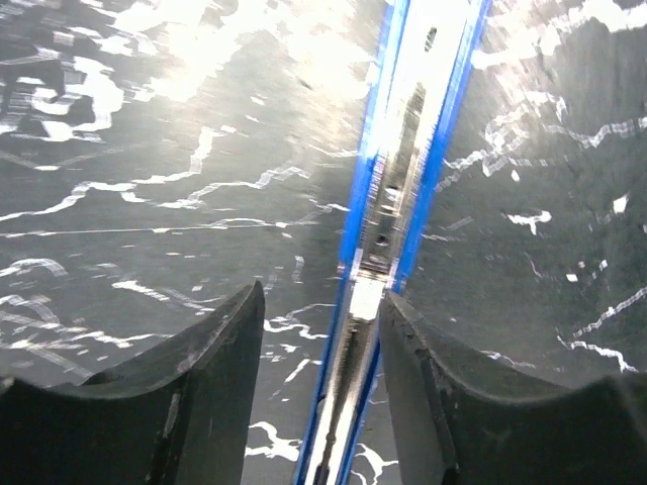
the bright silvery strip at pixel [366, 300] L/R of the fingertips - right
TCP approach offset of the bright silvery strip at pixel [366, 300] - 2.2 centimeters
